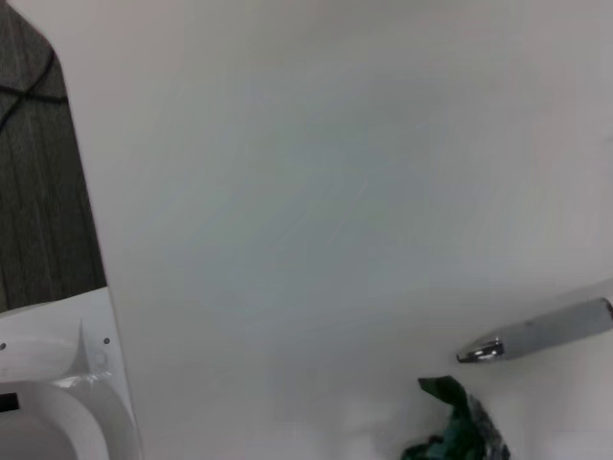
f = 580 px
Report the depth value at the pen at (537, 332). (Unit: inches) 8.0 in
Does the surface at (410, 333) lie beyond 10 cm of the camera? yes
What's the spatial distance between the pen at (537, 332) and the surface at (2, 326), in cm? 70.6 cm
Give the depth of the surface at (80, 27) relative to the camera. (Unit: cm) 25.4 cm
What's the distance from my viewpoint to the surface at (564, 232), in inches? 8.5 in
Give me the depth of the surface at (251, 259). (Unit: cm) 22.5 cm
